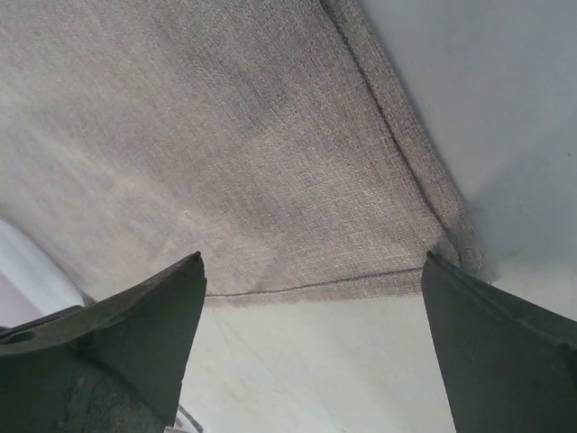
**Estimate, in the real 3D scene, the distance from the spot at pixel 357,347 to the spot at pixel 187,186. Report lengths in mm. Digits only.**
129

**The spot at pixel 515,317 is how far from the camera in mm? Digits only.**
83

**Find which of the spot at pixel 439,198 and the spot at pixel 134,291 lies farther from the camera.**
spot at pixel 439,198

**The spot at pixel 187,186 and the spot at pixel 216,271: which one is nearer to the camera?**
spot at pixel 187,186

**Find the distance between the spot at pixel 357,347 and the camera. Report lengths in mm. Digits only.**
214

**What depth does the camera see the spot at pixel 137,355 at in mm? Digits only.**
95

